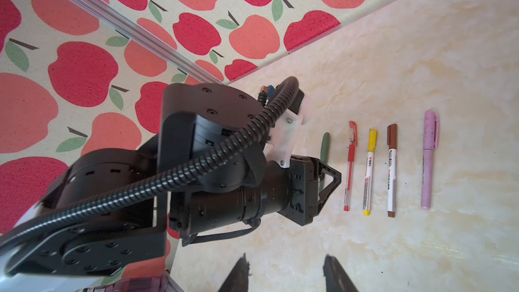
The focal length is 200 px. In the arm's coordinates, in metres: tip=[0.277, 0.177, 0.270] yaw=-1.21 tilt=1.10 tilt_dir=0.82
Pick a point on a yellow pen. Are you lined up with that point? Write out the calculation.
Yellow pen: pixel (372, 130)
Where the gripper would land, going straight down: (406, 260)
Gap right in the picture ≈ -0.004 m
Gap up in the picture ≈ 0.192 m
Picture right, in the arm's axes = (cos(yaw), sin(yaw)) = (cos(-1.21), sin(-1.21)) = (0.353, -0.936)
Picture up, in the arm's axes = (-sin(yaw), cos(yaw)) = (0.936, 0.353)
Move = gap right * picture right + gap up * picture up = -0.004 * (0.353, -0.936) + 0.192 * (0.936, 0.353) = (0.178, 0.072) m
Target = tip + move = (0.277, 0.177) + (0.178, 0.072) = (0.455, 0.249) m
Length of the move = sqrt(0.178^2 + 0.072^2) = 0.192 m
Lined up (within 0.02 m)? 0.192 >= 0.02, so no
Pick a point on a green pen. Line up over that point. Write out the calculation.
Green pen: pixel (325, 147)
Where the gripper would land, going straight down: (406, 260)
Gap right in the picture ≈ -0.097 m
Gap up in the picture ≈ 0.193 m
Picture right, in the arm's axes = (cos(yaw), sin(yaw)) = (cos(-1.21), sin(-1.21)) = (0.353, -0.936)
Picture up, in the arm's axes = (-sin(yaw), cos(yaw)) = (0.936, 0.353)
Move = gap right * picture right + gap up * picture up = -0.097 * (0.353, -0.936) + 0.193 * (0.936, 0.353) = (0.146, 0.159) m
Target = tip + move = (0.277, 0.177) + (0.146, 0.159) = (0.423, 0.336) m
Length of the move = sqrt(0.146^2 + 0.159^2) = 0.216 m
Lined up to begin with (within 0.02 m)? 0.216 >= 0.02, so no
